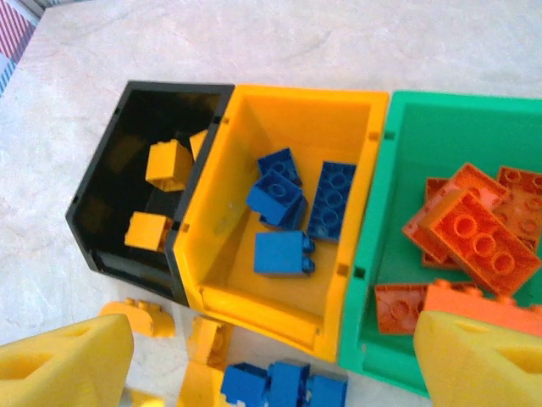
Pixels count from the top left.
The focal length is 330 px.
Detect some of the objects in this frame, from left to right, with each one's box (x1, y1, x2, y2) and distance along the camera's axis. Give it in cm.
1. black plastic bin: [66, 81, 235, 305]; 31.1 cm
2. yellow toy brick: [100, 298, 175, 337]; 27.8 cm
3. yellow toy brick: [124, 211, 173, 252]; 30.3 cm
4. yellow toy brick: [146, 139, 193, 192]; 32.3 cm
5. yellow plastic bin: [173, 85, 389, 361]; 26.1 cm
6. yellow toy brick: [186, 316, 234, 370]; 25.3 cm
7. yellow toy brick: [190, 130, 207, 160]; 32.0 cm
8. blue toy brick: [221, 363, 269, 407]; 23.4 cm
9. blue toy brick: [246, 170, 302, 225]; 26.2 cm
10. blue toy brick: [254, 231, 315, 276]; 25.4 cm
11. blue toy brick: [257, 148, 301, 186]; 29.6 cm
12. blue toy brick: [259, 196, 307, 231]; 26.8 cm
13. blue toy brick: [268, 361, 310, 407]; 22.6 cm
14. blue toy brick: [307, 162, 356, 242]; 26.5 cm
15. green plastic bin: [339, 92, 542, 396]; 23.0 cm
16. red toy brick: [403, 163, 508, 263]; 21.7 cm
17. red toy brick: [420, 191, 542, 296]; 19.2 cm

